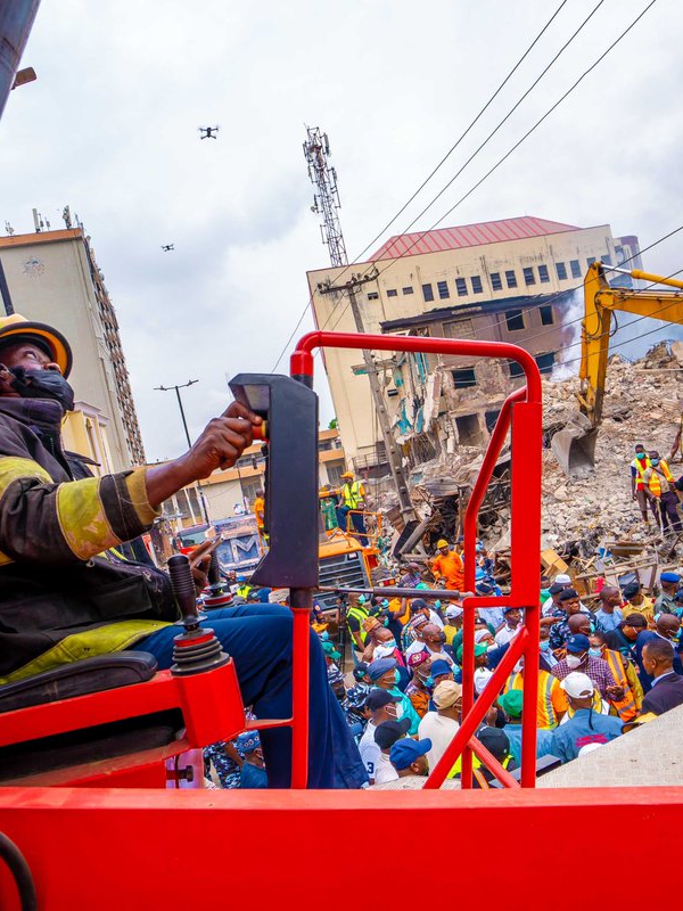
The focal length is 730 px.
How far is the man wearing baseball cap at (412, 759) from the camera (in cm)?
511.3
